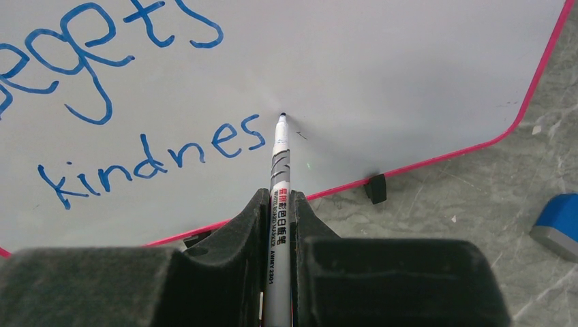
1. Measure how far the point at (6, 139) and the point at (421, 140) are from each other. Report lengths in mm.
Roughly 269 mm in a straight line.
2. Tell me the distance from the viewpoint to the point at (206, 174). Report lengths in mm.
Close to 208 mm.
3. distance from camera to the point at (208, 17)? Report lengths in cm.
Roughly 14.5 cm from the viewpoint.
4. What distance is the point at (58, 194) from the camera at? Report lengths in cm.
The point at (58, 194) sits about 19.5 cm away.
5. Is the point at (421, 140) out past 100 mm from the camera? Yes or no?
Yes
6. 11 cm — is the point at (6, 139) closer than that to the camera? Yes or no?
No
